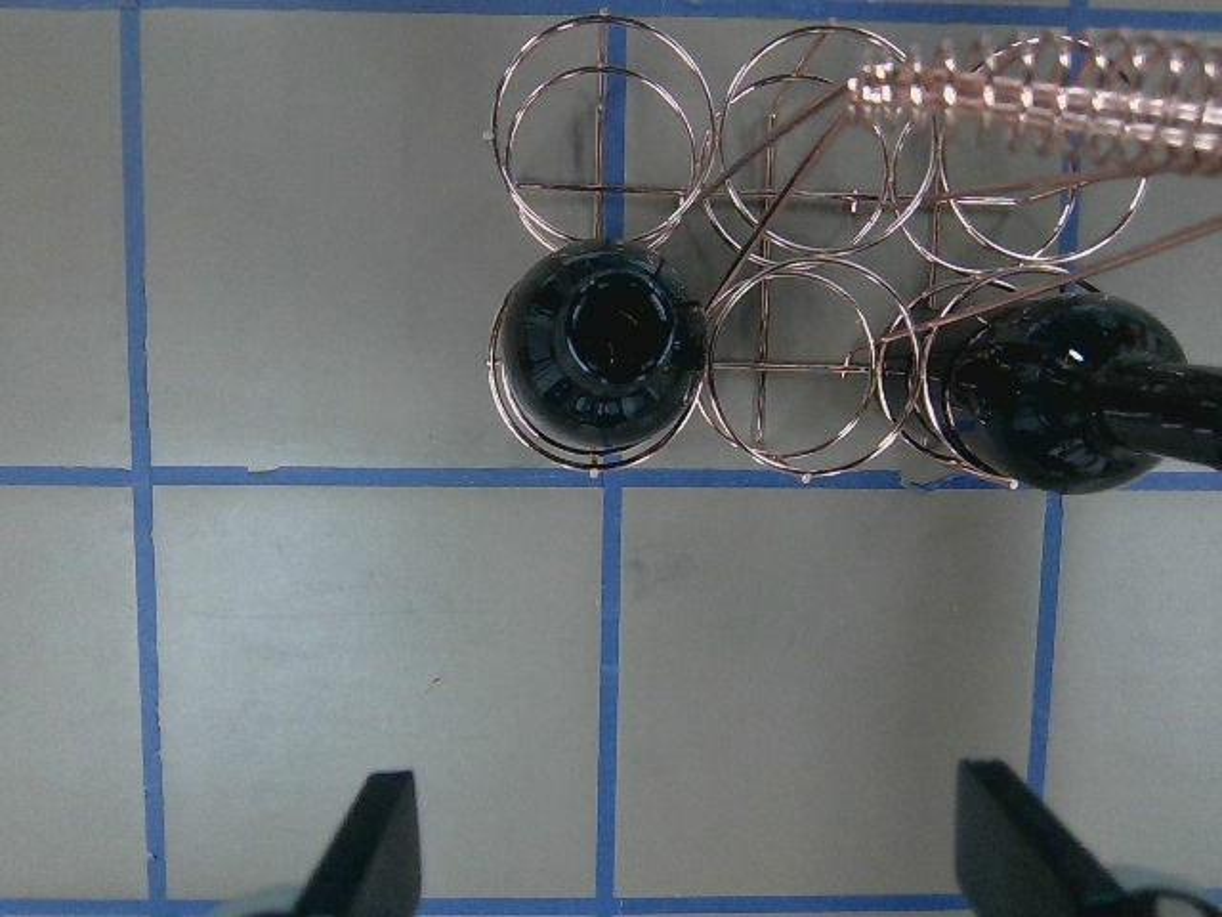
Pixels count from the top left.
> How far should the jaws open to grab the bottle seen at 566,314? (in centimetres)
6.7
